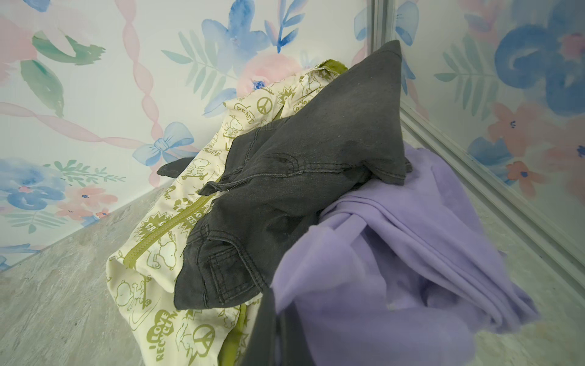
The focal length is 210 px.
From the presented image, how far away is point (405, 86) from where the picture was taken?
419 millimetres

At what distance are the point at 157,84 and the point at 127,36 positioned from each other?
0.076 m

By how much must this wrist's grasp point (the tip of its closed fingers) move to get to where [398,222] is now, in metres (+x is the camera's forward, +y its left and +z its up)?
(0.021, -0.070, 0.029)

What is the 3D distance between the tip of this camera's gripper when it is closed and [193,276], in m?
0.183

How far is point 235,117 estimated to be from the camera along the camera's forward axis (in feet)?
1.367

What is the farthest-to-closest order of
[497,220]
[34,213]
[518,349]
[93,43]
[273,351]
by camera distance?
[34,213] > [93,43] > [497,220] > [518,349] > [273,351]

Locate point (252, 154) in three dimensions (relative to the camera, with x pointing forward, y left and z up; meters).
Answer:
(0.331, 0.041, 0.043)

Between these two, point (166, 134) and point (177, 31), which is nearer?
point (177, 31)

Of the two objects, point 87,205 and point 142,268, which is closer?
point 142,268

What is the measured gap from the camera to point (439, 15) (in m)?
0.296

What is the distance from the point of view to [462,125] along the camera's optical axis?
0.333m

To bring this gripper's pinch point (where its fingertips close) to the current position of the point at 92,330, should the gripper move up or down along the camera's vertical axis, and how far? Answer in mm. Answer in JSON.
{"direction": "down", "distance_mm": 200}

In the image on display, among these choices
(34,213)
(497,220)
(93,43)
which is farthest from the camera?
(34,213)

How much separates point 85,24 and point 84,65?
6.1 cm

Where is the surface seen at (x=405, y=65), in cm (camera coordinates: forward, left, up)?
(39.8, -25.0, 21.3)

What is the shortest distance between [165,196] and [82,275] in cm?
30.7

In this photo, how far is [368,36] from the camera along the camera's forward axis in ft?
1.368

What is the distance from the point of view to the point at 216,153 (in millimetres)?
404

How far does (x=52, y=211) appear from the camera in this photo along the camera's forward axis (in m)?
0.509

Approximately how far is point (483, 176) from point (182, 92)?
1.780ft

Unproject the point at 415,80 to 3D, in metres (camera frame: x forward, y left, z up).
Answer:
(0.390, -0.264, 0.182)

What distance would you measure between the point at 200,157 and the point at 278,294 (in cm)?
36.4

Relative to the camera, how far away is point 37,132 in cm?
38.3

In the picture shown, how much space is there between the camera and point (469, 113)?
314 millimetres

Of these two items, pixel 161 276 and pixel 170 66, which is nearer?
pixel 161 276

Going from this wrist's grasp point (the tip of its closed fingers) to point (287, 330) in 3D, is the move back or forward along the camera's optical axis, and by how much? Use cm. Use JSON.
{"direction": "back", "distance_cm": 2.7}

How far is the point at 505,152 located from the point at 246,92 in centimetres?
43.8
